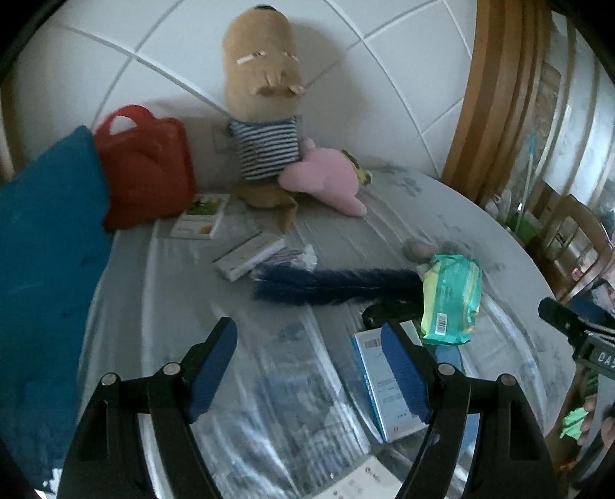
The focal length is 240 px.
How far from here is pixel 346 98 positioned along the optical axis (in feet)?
1.829

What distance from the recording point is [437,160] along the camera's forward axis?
2.725 ft

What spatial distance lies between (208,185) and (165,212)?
0.178 m

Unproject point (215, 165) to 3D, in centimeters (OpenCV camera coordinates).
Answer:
(-25.2, -26.0, 58.4)

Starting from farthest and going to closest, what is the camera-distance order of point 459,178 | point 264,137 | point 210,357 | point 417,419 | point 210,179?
point 459,178
point 210,179
point 264,137
point 417,419
point 210,357

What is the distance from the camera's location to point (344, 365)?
0.305 m

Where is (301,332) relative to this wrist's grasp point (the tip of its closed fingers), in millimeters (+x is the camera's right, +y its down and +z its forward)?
(-7, 75, 209)

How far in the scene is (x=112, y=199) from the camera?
1.242 ft

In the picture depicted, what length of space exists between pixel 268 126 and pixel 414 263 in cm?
41.1

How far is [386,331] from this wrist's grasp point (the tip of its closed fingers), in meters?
0.046

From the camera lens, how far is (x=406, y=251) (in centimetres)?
46.9

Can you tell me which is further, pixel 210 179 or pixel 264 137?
pixel 210 179

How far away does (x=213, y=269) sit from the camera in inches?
16.19

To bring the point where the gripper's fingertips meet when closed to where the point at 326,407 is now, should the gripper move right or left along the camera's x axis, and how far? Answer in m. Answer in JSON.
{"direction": "right", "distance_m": 0.027}

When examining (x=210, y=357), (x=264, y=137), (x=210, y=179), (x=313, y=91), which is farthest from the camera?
(x=210, y=179)

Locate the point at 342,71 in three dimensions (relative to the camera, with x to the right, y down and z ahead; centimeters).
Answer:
(10.0, -51.6, 49.2)

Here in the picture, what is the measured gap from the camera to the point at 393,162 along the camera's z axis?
77.7 centimetres

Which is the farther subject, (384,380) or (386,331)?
(384,380)

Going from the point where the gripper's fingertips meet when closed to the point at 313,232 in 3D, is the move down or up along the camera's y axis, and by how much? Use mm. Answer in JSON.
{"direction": "up", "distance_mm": 91}

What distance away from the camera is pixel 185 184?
0.467 meters

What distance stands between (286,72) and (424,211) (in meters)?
0.491

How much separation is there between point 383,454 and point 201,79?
796 millimetres

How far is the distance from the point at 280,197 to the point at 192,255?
0.222 meters

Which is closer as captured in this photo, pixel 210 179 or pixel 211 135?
pixel 211 135

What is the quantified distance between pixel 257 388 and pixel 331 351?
0.118 meters

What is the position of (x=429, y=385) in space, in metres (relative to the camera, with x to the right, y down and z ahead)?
(0.043, 0.044, 0.065)

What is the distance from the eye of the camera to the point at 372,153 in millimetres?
724
